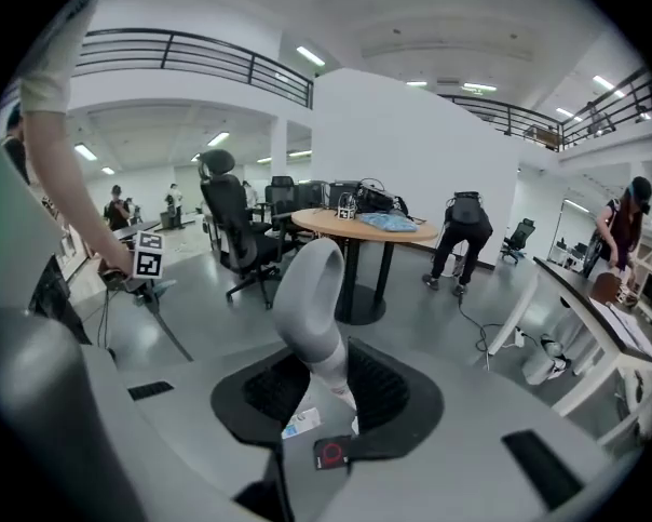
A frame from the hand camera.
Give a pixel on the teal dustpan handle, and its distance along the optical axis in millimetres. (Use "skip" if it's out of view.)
skip
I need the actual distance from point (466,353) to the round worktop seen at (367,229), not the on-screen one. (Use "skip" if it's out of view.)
roughly 1171mm
